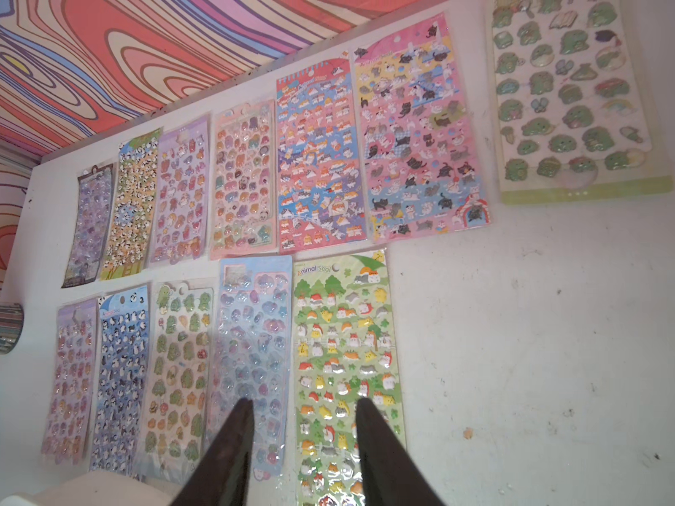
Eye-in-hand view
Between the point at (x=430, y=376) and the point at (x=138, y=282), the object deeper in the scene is the point at (x=138, y=282).
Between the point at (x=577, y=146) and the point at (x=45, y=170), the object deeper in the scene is the point at (x=45, y=170).
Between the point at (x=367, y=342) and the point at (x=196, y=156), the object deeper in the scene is the point at (x=196, y=156).
